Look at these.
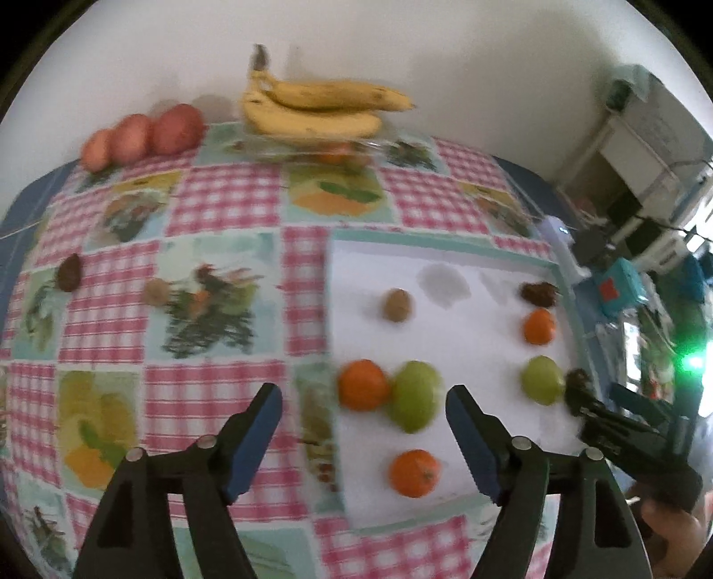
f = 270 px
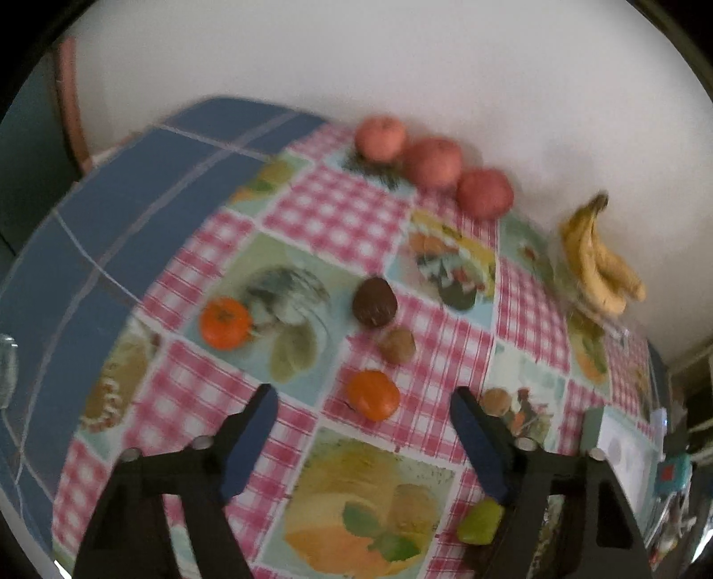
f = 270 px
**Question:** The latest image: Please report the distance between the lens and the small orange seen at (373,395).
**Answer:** That's 162 mm.

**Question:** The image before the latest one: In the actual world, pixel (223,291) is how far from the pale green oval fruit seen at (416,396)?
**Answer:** I get 171 mm.

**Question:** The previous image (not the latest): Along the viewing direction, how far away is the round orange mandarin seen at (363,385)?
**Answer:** It's roughly 171 mm from the lens.

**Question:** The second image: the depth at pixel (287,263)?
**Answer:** It's 220 mm away.

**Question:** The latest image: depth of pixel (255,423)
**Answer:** Its depth is about 83 mm.

